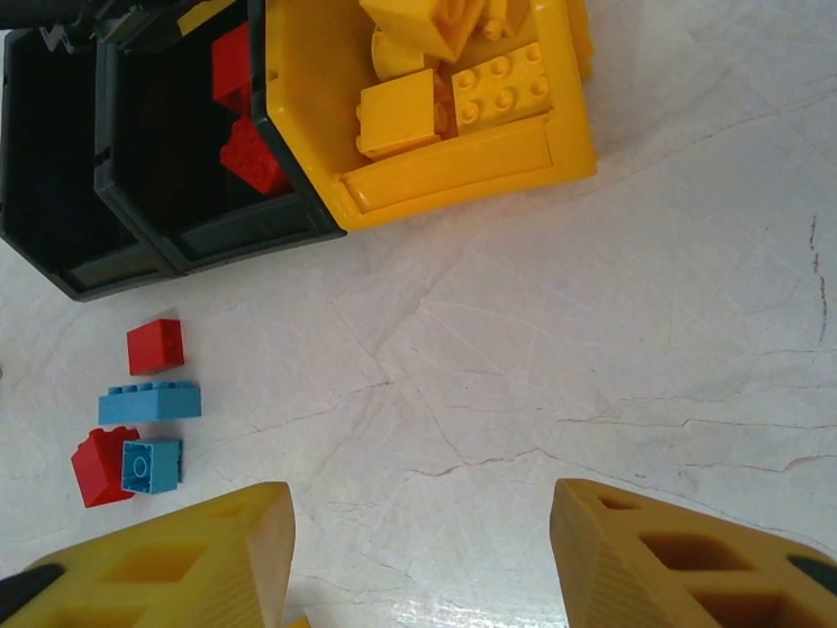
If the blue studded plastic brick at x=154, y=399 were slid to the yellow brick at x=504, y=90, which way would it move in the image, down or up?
up
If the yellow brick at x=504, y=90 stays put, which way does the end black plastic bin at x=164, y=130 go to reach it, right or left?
right
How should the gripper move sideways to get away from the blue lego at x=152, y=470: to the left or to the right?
right
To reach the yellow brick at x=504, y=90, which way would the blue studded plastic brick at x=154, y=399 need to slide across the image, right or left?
right
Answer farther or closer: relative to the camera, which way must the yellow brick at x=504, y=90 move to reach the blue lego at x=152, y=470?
farther
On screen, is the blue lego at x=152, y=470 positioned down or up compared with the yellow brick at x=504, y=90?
down
